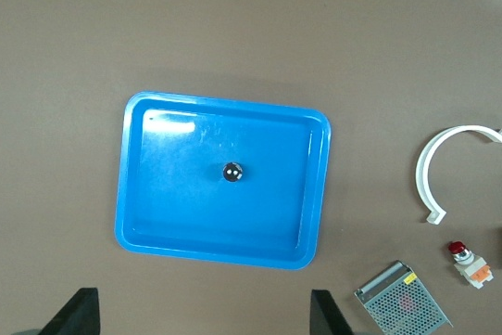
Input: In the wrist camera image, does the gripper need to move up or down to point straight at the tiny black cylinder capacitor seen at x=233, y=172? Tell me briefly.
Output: Shift up.
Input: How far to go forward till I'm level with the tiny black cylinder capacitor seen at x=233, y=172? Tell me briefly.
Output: 396 mm forward.
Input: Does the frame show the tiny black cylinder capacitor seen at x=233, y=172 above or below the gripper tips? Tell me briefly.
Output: In the frame, the tiny black cylinder capacitor seen at x=233, y=172 is above the gripper tips.
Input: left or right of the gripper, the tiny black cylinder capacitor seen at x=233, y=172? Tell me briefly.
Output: Right.
